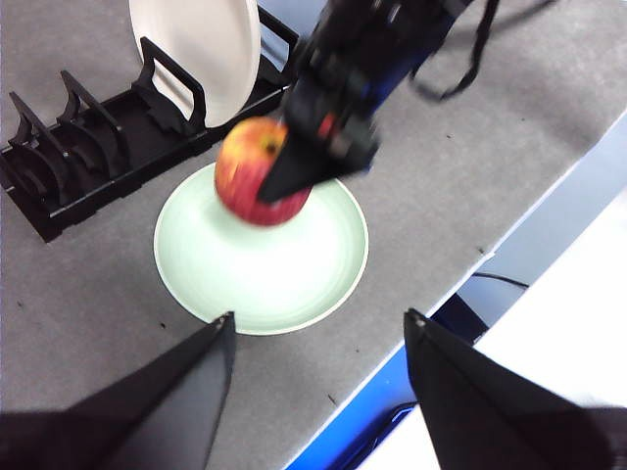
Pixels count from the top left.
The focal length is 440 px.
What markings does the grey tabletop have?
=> Small scattered specks
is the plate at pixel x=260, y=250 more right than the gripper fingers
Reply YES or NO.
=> NO
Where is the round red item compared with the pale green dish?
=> Above the dish
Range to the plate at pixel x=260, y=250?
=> Somewhere near 43.8 cm.
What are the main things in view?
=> Apple, plates, black rack, black gripper
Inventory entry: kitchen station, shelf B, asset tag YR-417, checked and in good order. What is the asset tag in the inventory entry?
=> The asset tag is YR-417.
